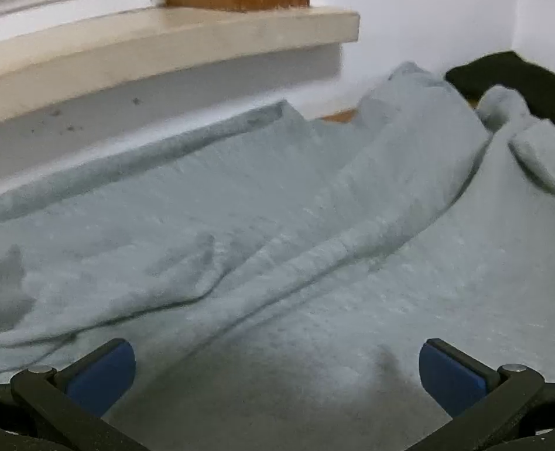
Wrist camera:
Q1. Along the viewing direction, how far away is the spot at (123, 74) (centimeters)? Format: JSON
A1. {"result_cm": 22.8}

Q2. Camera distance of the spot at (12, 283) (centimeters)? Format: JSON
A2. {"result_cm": 18.6}

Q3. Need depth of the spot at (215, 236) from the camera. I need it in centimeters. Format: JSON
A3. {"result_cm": 21.9}

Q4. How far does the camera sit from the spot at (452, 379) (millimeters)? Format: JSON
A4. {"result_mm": 106}

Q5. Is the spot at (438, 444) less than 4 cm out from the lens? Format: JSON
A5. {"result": false}

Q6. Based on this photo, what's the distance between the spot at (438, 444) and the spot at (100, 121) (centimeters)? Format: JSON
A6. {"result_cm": 27.3}

